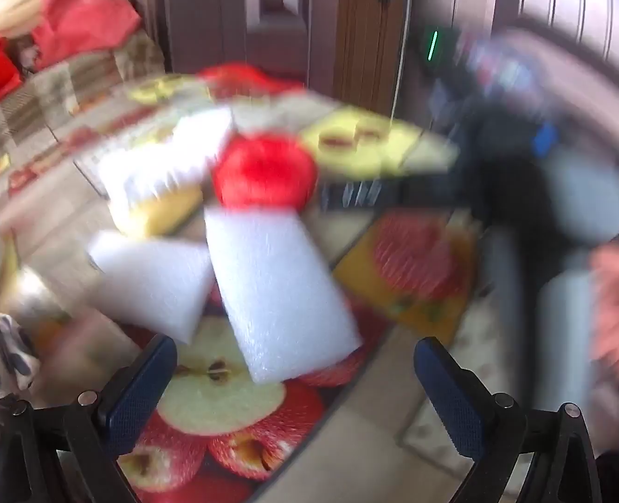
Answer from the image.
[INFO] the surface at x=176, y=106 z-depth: 36.1 centimeters
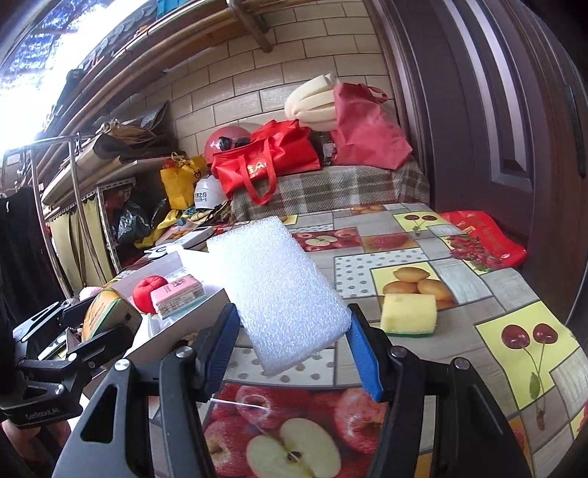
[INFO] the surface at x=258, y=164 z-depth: 77.0 centimeters
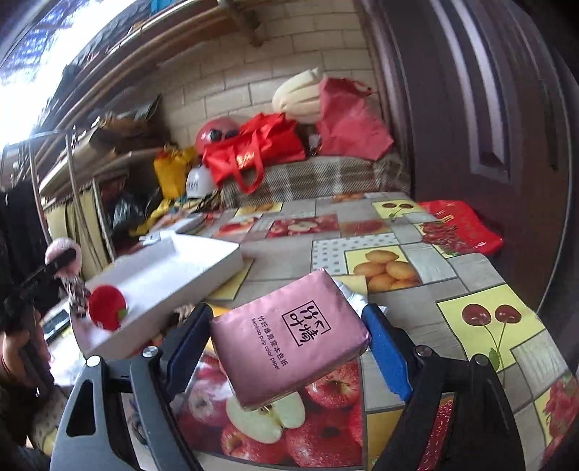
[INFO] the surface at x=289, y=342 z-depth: 9.4 centimeters
